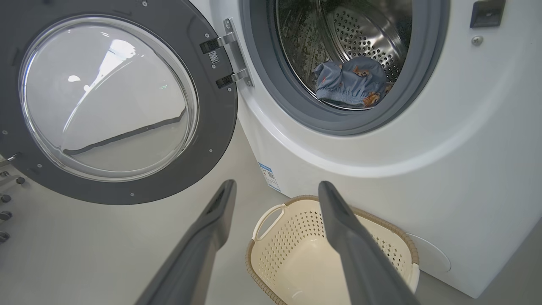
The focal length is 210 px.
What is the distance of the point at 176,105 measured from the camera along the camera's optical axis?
15.45 inches

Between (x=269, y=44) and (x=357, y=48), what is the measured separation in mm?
271

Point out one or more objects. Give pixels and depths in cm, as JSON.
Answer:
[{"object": "white washing machine", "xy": [465, 148], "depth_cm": 21.0}, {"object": "cream basket", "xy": [296, 254], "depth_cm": 49.6}]

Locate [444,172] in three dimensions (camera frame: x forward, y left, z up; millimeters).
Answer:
(241, -205, -24)

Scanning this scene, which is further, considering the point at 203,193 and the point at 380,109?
the point at 203,193

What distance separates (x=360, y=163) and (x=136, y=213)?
842mm

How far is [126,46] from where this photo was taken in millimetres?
324

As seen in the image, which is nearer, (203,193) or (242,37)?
(242,37)

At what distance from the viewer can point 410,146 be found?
27.0cm

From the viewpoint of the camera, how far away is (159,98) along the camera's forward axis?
37.1cm

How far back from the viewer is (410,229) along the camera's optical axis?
1.086 feet

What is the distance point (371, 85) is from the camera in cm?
40.5

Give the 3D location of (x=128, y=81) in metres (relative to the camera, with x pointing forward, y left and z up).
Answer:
(0.338, 0.242, 0.120)

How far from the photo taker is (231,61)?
0.416m

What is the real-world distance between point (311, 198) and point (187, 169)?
0.949ft

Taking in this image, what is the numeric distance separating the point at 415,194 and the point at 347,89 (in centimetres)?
22.8

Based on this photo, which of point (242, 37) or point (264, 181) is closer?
point (242, 37)

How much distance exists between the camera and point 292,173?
1.698ft
